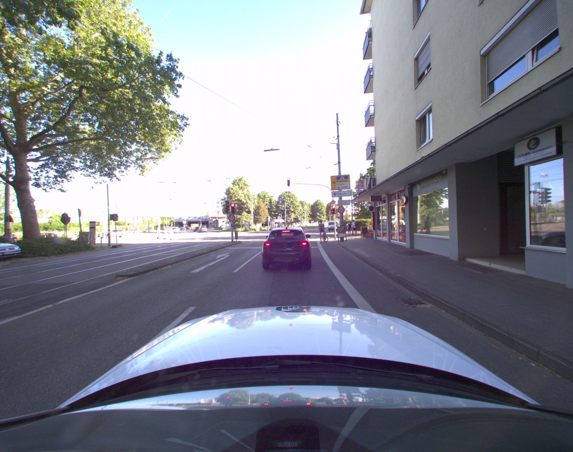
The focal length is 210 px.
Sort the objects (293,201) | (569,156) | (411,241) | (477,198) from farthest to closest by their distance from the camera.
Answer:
(293,201) > (411,241) > (477,198) > (569,156)

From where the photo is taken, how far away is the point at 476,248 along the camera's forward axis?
7.00 m

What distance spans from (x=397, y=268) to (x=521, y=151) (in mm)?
3915

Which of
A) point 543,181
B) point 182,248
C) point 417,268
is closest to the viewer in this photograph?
point 543,181

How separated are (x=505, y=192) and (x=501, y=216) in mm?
810

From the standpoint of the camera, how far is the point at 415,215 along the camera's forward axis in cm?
1054

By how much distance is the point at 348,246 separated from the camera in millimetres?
12957

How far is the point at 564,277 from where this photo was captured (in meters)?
4.06

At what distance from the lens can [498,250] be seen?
6.89 meters

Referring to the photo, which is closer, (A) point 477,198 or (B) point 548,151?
(B) point 548,151

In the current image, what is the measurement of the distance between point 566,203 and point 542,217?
2.34ft

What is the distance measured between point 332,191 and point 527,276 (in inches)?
530

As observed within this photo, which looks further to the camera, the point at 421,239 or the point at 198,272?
the point at 421,239

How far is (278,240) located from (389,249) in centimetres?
628

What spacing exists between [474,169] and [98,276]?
1242cm

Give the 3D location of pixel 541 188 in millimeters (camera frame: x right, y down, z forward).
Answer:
(5401, -763, 4607)

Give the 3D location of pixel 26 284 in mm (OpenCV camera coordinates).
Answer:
(-7193, 1618, 5844)

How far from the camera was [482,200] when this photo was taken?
6958 millimetres

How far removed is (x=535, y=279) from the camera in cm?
460

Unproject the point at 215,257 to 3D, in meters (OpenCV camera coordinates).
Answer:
(-3.62, 1.55, 10.35)

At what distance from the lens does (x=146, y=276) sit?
6.54 meters

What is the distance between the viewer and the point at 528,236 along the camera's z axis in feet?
16.1

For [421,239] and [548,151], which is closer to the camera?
[548,151]
